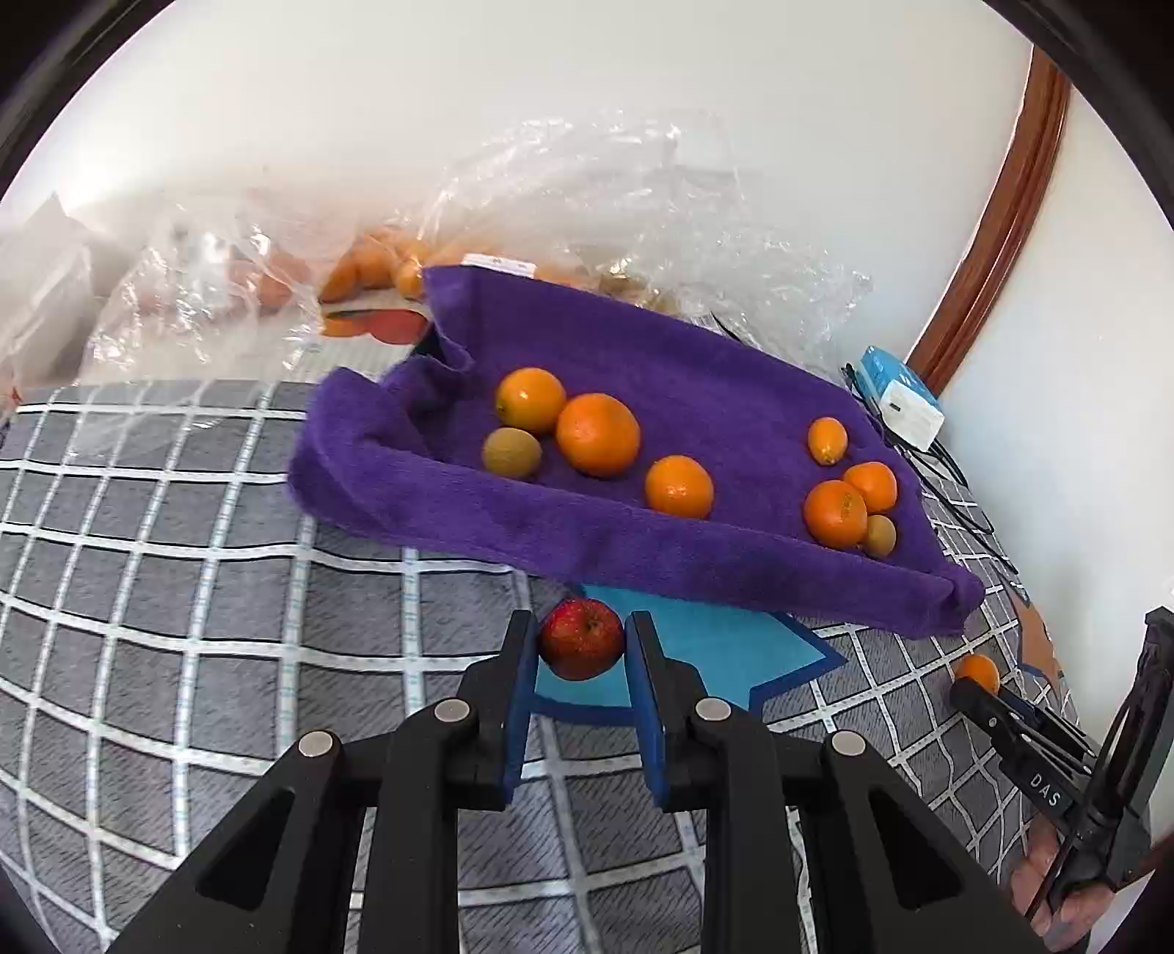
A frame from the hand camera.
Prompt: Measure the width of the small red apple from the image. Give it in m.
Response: 0.022

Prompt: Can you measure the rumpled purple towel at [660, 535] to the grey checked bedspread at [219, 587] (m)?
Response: 0.166

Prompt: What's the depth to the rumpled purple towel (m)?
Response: 0.163

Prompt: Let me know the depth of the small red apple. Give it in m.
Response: 0.109

